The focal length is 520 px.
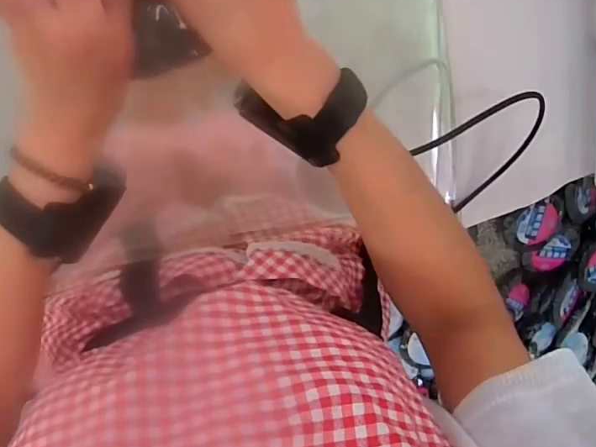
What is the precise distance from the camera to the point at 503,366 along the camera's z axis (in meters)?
0.299

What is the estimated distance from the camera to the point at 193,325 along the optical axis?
0.247 meters

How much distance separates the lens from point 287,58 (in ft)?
0.907

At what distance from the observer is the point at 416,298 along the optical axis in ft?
1.053

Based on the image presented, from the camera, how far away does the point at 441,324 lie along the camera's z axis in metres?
0.318

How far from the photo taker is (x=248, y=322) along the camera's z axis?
0.251m

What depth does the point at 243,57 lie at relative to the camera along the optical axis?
0.274 meters

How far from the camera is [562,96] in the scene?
440 millimetres

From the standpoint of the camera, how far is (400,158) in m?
0.318
